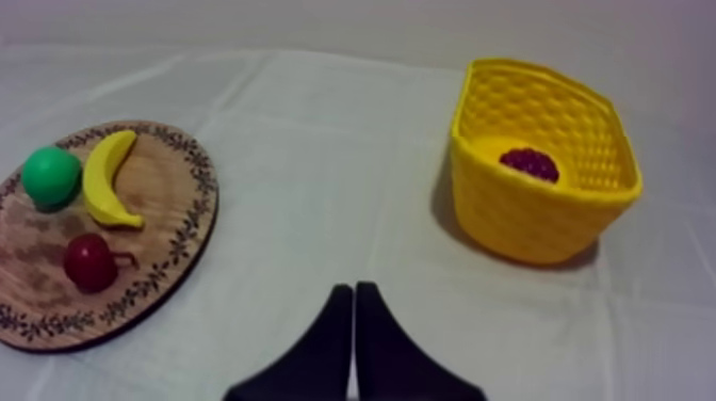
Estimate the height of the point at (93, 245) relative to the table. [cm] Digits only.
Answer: 4
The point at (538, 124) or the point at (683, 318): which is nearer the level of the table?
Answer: point at (683, 318)
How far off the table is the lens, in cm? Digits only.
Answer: 28
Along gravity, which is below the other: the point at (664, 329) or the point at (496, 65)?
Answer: point at (664, 329)
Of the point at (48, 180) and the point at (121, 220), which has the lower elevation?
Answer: point at (121, 220)
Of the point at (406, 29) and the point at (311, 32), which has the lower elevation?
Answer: point at (311, 32)
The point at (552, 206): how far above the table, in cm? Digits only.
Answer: 9
